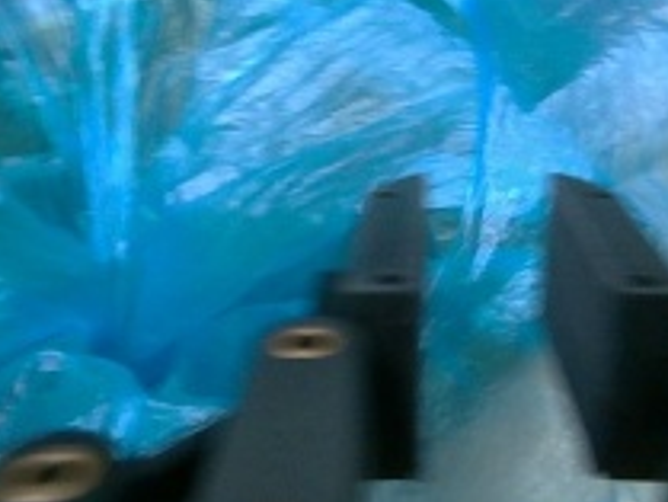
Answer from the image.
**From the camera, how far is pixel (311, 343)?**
7 centimetres

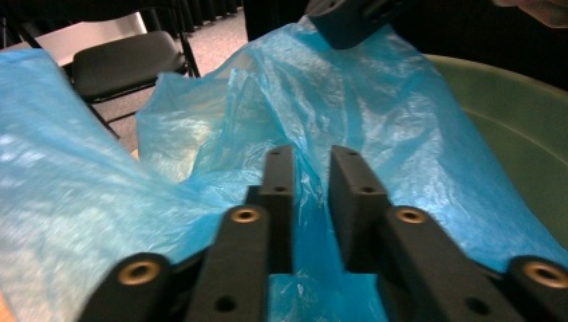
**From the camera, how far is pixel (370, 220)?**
7 centimetres

